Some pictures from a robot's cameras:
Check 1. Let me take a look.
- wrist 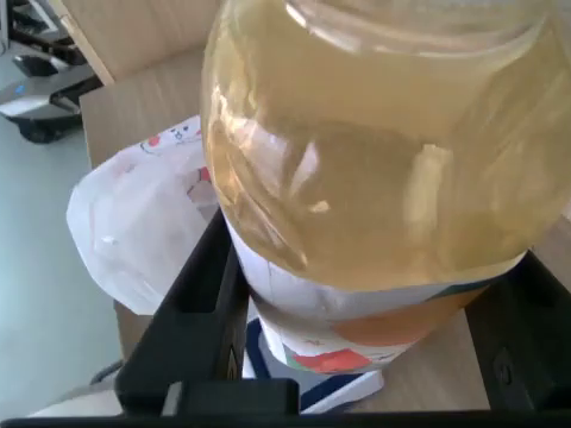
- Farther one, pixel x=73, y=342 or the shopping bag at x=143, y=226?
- Pixel x=73, y=342.
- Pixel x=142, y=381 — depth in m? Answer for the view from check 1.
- About 0.07m.
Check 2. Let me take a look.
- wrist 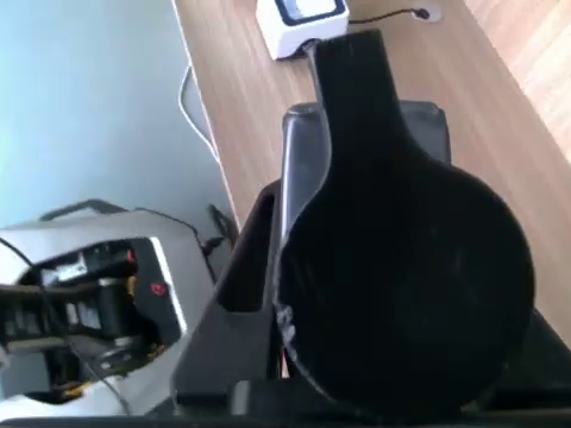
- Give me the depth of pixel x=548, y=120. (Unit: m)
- The depth is 0.54m.
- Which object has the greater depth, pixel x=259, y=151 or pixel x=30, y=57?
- Pixel x=30, y=57 is the more distant one.
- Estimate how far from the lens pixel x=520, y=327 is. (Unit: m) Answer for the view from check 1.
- Roughly 0.07m from the viewpoint.
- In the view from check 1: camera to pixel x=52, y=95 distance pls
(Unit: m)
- Approximately 1.66m.
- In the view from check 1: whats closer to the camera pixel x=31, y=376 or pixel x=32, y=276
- I'd say pixel x=31, y=376.
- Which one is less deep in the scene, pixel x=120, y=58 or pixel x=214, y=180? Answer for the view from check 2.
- Closer: pixel x=214, y=180
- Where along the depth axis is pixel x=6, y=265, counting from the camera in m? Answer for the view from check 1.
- I'd estimate 1.47m.
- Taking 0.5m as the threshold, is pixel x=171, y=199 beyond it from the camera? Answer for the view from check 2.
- Yes.
